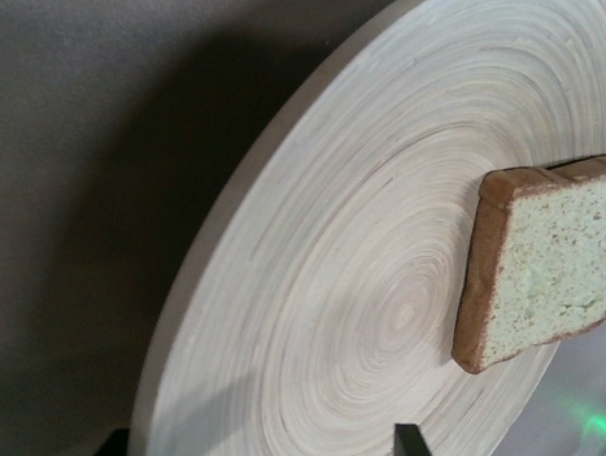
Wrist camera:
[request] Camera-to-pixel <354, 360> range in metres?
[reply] 0.227
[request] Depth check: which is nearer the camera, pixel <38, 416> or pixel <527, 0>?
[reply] pixel <38, 416>
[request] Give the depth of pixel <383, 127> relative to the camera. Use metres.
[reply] 0.164
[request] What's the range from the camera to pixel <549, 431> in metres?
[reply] 0.607
